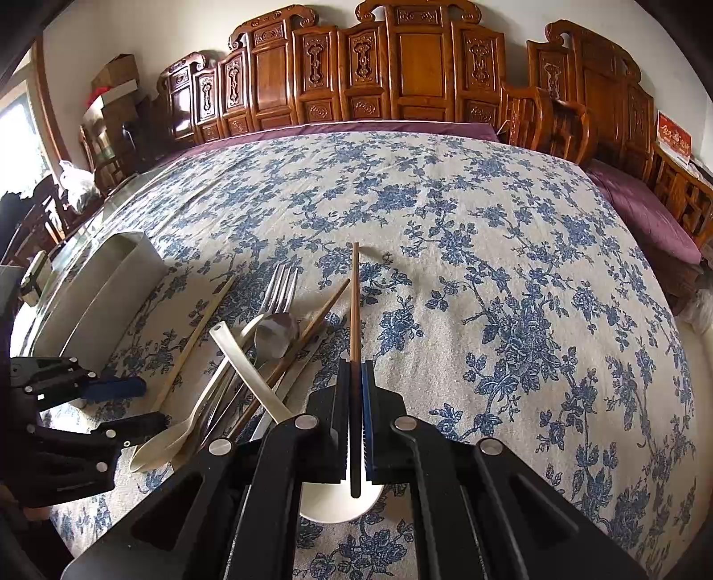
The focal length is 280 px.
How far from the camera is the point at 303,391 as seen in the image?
165mm

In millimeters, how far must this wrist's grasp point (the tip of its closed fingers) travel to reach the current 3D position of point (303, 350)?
67

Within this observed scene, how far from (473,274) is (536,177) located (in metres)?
0.276

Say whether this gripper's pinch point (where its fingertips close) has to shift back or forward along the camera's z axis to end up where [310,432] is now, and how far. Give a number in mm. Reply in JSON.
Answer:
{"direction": "back", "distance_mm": 58}

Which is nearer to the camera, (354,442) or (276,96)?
(354,442)

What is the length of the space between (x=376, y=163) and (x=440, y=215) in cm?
16.7

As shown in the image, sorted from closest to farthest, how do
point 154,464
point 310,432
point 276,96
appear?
point 310,432 < point 154,464 < point 276,96

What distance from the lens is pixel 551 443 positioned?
0.390 feet

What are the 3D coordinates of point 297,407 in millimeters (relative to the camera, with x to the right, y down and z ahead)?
(-35, 66, 158)

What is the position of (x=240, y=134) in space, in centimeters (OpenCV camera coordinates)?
(-61.6, -90.1, 119.1)

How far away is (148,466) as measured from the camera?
4.34 inches

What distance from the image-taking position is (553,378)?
0.477 ft

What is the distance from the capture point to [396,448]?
69mm

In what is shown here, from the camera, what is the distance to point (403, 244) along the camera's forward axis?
24.5 cm

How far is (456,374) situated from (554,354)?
80 mm

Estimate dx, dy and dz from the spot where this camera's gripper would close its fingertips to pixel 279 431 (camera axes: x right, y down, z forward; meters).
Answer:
(-0.023, 0.001, -0.059)

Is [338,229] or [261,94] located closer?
[338,229]

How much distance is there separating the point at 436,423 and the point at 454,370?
36mm

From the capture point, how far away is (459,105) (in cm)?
83.9

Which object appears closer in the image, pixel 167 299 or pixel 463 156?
pixel 167 299

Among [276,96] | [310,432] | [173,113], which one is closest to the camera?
[310,432]

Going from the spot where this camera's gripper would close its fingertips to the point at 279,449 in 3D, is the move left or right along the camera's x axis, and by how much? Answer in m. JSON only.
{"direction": "left", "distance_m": 0.021}

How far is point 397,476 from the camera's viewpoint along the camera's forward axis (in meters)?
0.062

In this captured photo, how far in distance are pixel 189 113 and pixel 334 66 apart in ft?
3.220

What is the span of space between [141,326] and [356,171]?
1.107ft

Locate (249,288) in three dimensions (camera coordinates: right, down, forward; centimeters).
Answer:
(-9.3, -1.1, 23.0)

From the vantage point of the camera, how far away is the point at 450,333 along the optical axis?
0.592 ft
